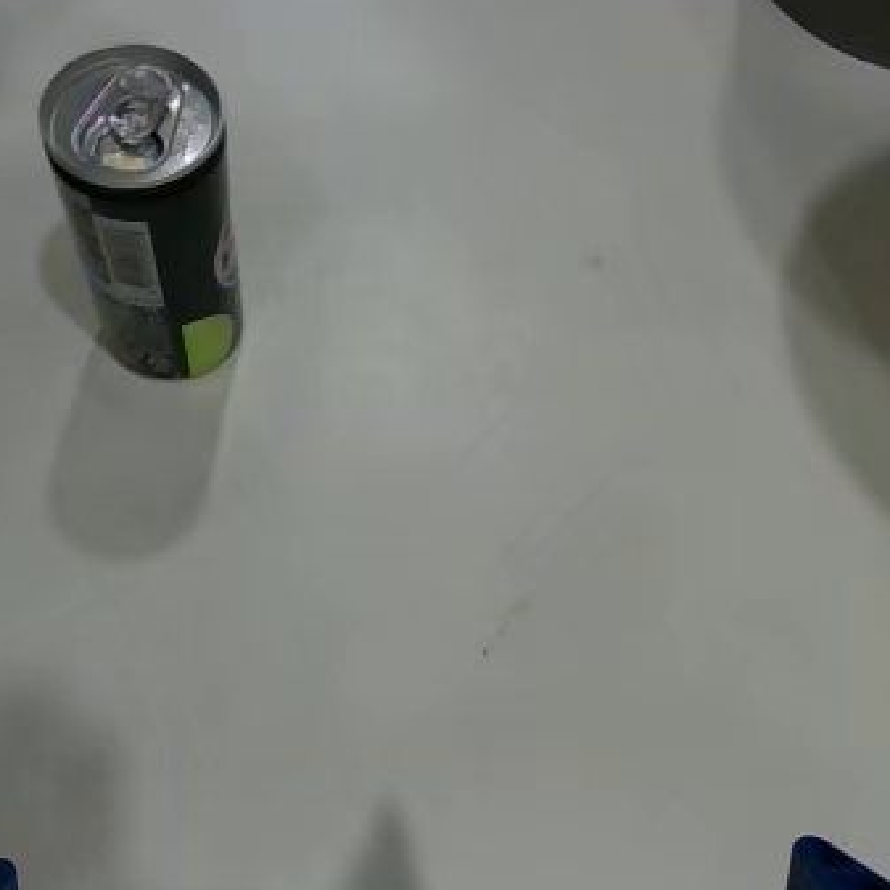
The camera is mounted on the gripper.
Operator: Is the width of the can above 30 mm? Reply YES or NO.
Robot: YES
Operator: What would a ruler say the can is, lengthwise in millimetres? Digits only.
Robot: 107
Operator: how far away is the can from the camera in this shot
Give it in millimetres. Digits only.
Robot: 285
